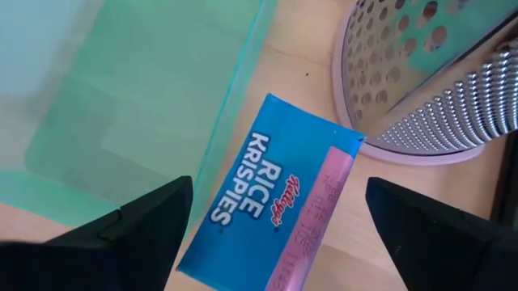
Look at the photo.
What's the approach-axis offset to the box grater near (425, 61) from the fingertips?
38 mm
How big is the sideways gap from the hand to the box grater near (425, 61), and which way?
right: 71 mm
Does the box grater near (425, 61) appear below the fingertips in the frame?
no
